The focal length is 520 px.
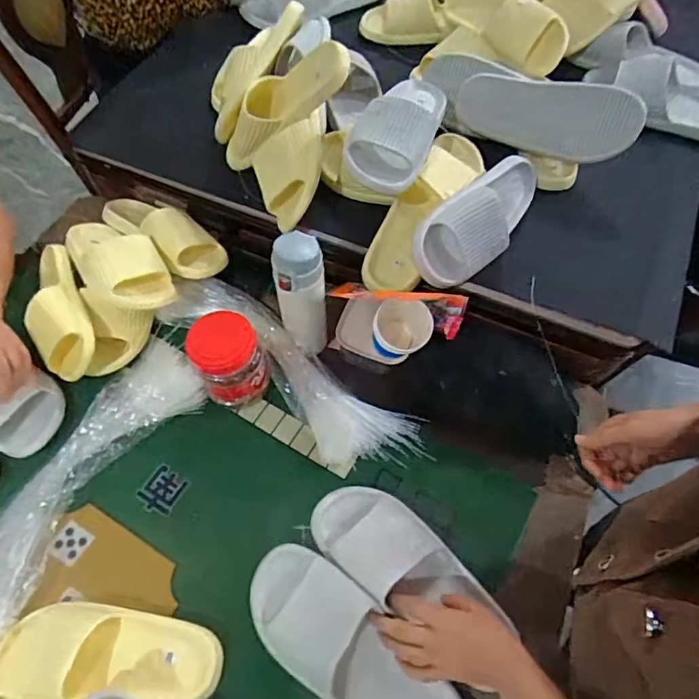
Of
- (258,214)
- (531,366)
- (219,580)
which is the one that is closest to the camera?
(219,580)

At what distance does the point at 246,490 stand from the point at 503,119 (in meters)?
0.68

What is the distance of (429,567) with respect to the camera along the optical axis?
2.104 ft

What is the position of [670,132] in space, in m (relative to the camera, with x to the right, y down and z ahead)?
(0.553, -0.373, 0.887)

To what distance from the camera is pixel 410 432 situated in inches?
28.68

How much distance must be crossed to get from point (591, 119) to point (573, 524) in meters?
0.59

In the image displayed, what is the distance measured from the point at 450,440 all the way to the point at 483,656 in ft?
0.90

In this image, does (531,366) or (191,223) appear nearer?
(531,366)

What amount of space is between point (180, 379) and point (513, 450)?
0.48 metres

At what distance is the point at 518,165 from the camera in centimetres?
75.6

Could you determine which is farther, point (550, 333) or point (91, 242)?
point (91, 242)

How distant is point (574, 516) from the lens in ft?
2.24

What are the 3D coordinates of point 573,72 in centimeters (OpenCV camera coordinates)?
(40.8, -50.6, 94.1)

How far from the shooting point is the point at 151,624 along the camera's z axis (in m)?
0.61

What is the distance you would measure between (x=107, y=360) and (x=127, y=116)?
673 millimetres

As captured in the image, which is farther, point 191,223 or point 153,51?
point 153,51

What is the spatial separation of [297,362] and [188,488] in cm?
23.1

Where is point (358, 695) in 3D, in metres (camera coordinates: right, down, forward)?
(0.010, 0.389, 0.579)

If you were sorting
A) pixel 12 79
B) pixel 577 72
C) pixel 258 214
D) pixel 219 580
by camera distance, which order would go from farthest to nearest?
pixel 12 79
pixel 577 72
pixel 258 214
pixel 219 580

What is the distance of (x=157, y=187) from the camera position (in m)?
0.89

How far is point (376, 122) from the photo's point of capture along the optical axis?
0.67m

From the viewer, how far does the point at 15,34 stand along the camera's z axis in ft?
4.18

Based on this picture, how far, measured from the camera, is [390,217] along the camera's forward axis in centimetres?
75.1
